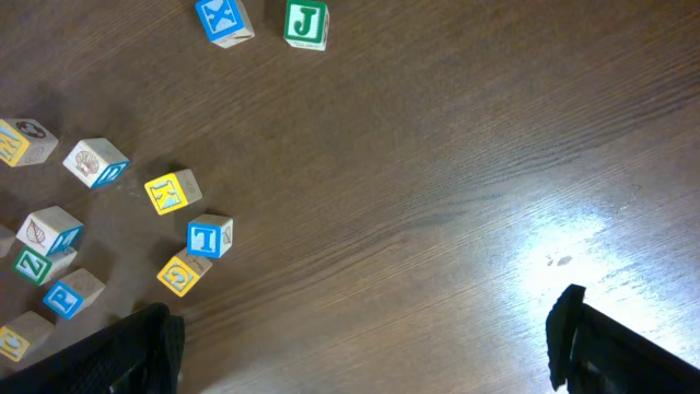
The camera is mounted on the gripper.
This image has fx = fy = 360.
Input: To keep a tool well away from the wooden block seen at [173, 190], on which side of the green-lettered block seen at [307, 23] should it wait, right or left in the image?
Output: right
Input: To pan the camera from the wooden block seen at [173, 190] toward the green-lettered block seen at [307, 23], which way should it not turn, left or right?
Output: left
